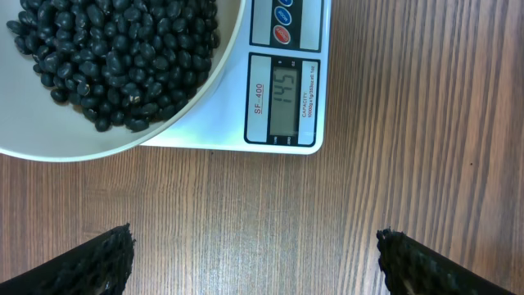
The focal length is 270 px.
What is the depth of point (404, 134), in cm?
22.3
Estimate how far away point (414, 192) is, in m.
0.225
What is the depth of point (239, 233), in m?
0.221
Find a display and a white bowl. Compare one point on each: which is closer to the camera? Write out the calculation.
Display: pixel (282, 127), depth: about 20.2 cm
White bowl: pixel (47, 133), depth: about 14.6 cm
Comparison: 14.6 < 20.2
Answer: white bowl
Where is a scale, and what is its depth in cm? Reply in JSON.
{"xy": [260, 115], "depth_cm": 19.9}
